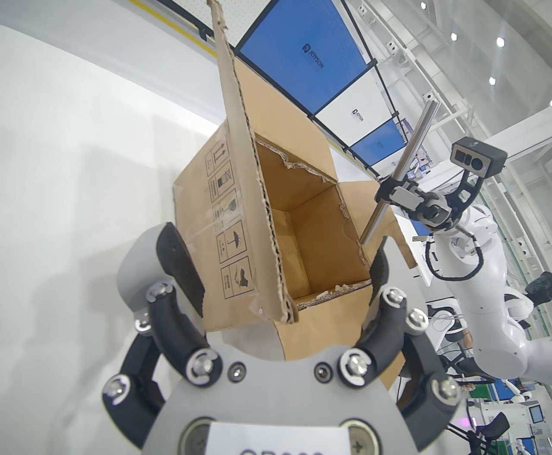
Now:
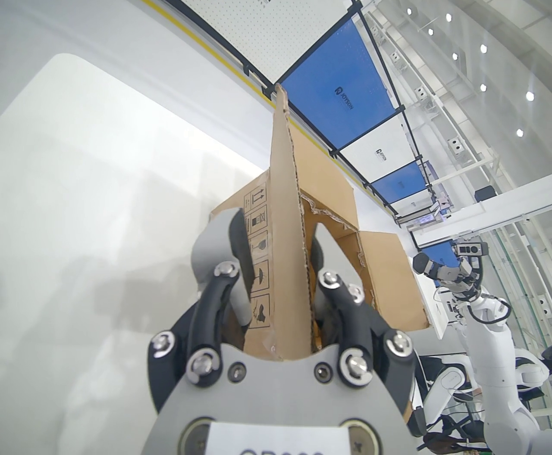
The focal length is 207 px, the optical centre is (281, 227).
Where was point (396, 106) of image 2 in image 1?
[368, 61]
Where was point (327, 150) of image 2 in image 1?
[303, 114]
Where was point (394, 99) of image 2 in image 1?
[366, 55]
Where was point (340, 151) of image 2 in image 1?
[316, 115]
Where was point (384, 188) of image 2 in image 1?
[364, 150]
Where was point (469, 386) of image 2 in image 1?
[459, 326]
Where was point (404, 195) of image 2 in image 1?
[384, 156]
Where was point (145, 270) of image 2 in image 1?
[106, 253]
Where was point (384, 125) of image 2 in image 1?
[357, 82]
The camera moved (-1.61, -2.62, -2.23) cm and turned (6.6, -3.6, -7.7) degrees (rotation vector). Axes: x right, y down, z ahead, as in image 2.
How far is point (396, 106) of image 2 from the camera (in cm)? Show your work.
Same point in image 1: (368, 61)
Lens distortion: too large to triangulate
Depth ≈ 258.2 cm
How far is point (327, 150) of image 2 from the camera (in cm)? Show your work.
Same point in image 1: (303, 114)
Lens distortion: small
Without the rotation = (303, 114) rotated by (-6.6, 3.6, 7.7) degrees = (328, 147)
Shift in y = 147 − 150 = -3 px, too small to triangulate
Depth ≈ 317.0 cm
